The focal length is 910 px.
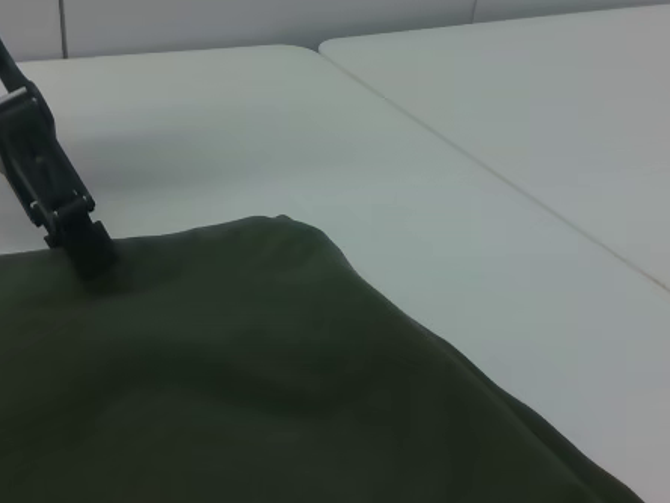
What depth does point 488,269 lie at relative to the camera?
48.1 cm

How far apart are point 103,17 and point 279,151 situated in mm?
224

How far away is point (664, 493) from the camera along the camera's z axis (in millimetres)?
343

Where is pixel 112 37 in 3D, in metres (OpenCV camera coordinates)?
(-0.177, -0.171, 0.729)

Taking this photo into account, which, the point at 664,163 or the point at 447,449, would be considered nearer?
the point at 447,449

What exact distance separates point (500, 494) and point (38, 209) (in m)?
0.251

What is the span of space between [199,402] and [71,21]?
0.456 m

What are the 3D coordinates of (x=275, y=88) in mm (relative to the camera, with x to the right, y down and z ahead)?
(-45, -124, 695)

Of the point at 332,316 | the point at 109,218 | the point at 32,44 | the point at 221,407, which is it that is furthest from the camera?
the point at 32,44

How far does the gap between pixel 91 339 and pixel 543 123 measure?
0.403 metres

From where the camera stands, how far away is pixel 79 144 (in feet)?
1.904

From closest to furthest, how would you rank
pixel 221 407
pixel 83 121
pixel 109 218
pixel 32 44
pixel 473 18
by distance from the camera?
1. pixel 221 407
2. pixel 109 218
3. pixel 83 121
4. pixel 32 44
5. pixel 473 18

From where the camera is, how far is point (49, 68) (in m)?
0.691

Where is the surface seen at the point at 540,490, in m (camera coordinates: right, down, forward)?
(0.074, 0.086, 0.334)

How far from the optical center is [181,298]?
0.409m

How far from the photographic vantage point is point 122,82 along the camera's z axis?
0.679 metres

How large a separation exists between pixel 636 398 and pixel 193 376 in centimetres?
18.6

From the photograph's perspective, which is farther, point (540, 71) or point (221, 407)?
point (540, 71)

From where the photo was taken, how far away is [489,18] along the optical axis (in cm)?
90.1

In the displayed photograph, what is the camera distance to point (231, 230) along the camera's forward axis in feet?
1.609

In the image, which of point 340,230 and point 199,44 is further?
point 199,44

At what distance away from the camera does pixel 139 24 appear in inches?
28.93

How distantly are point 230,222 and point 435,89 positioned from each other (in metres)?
0.277
